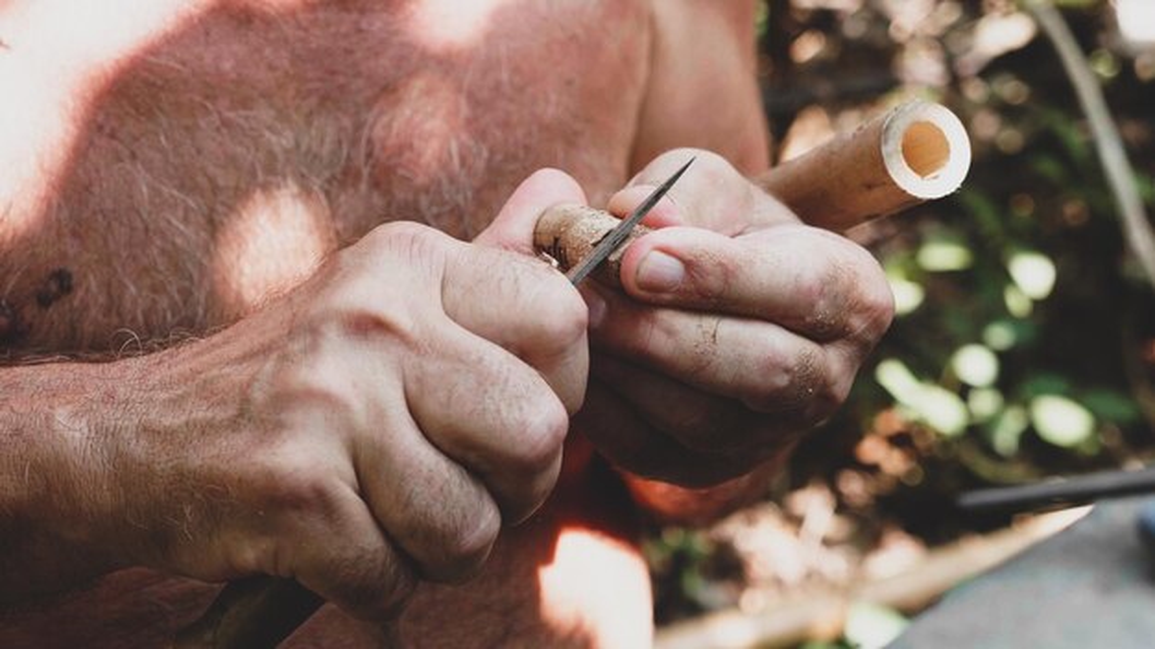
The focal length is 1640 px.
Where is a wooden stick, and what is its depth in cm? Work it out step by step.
Location: (814, 183)
Opposite edges: (537, 246), (969, 146)
Span in the image = √((969 - 537)² + (246 - 146)²) = 443 px
Actual span ≈ 17.0 cm
Depth = focal length × actual span / span in the image = 1640 × 17.0 / 443 = 62.9 cm
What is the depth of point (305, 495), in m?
0.530
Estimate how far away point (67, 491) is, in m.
0.577
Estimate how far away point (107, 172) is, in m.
0.681
